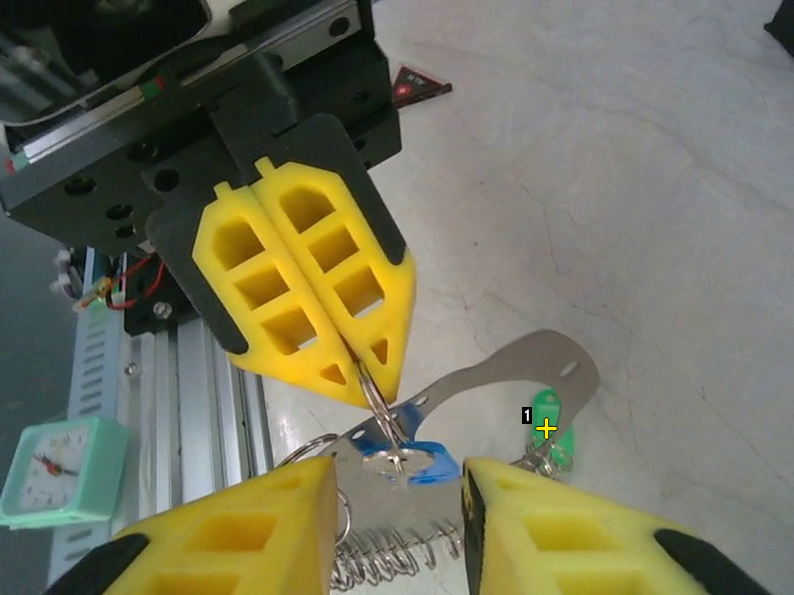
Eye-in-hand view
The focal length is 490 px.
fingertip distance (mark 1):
211 millimeters
